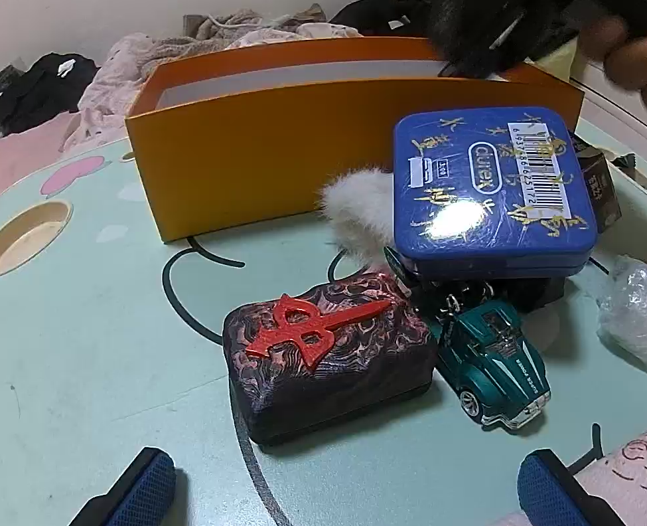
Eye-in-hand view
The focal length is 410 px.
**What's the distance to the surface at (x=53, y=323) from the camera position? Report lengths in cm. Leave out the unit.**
14.8

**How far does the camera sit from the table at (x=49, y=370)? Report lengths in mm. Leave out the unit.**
130

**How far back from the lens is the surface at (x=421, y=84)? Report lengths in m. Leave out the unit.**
0.178

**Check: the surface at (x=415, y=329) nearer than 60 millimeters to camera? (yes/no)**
no

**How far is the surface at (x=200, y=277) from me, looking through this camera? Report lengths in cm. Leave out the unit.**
18.5

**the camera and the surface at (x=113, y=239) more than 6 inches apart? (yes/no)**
yes

